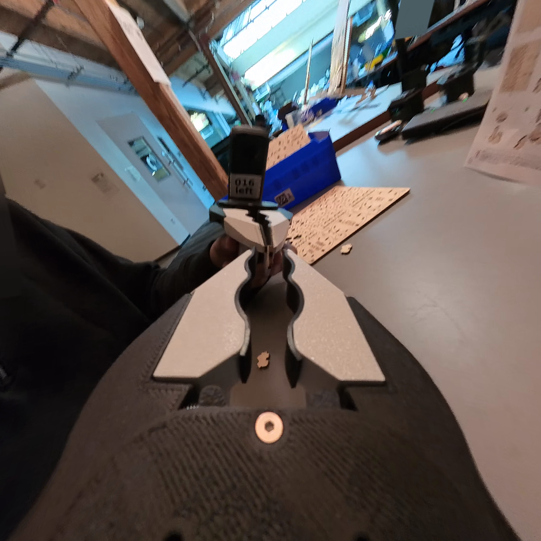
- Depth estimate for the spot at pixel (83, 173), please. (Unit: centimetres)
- About 358.0 cm.
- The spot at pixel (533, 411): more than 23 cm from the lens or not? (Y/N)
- N.
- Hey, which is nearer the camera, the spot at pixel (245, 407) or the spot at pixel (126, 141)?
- The spot at pixel (245, 407).
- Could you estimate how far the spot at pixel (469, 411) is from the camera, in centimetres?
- About 12.4 cm.
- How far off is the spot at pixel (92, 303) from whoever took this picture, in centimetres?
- About 31.3 cm.
